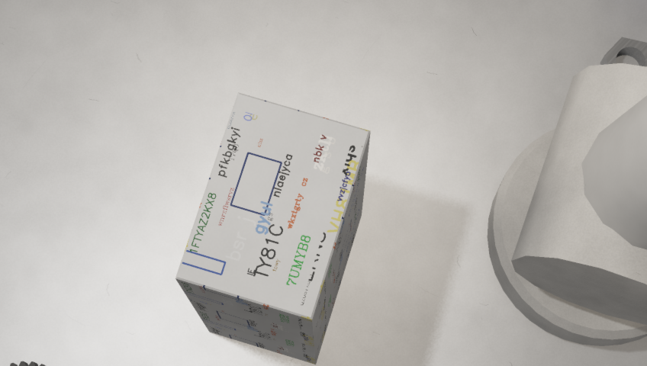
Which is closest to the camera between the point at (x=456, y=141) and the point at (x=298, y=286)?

The point at (x=298, y=286).

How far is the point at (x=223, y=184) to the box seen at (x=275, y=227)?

~29 mm.

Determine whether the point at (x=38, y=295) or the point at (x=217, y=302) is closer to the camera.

The point at (x=217, y=302).

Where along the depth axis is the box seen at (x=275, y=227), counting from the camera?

~564 mm.

